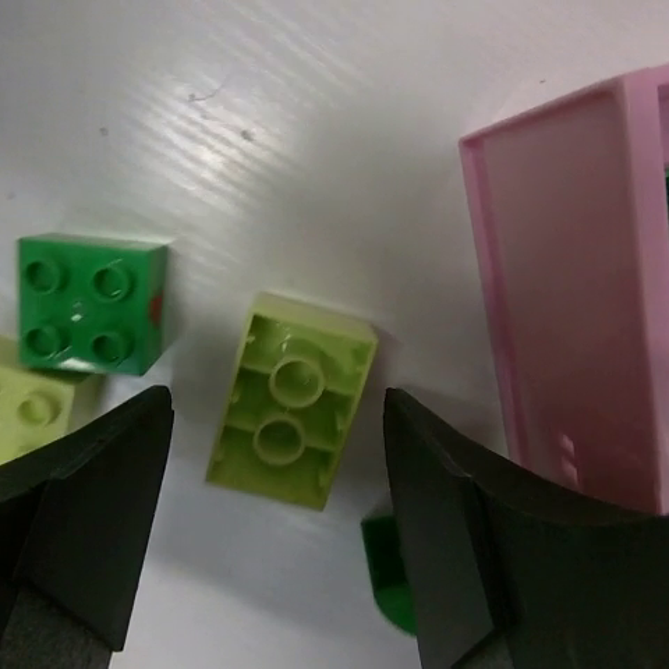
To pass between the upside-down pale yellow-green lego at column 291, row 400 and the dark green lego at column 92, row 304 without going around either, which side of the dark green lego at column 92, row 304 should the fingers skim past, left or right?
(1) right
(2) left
(1) right
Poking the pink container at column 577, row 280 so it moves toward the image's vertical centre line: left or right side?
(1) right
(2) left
(1) right
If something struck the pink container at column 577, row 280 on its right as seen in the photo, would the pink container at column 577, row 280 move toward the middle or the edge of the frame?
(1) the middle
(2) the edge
(1) the middle
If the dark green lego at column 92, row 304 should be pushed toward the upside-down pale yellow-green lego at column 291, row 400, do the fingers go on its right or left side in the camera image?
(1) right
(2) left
(2) left
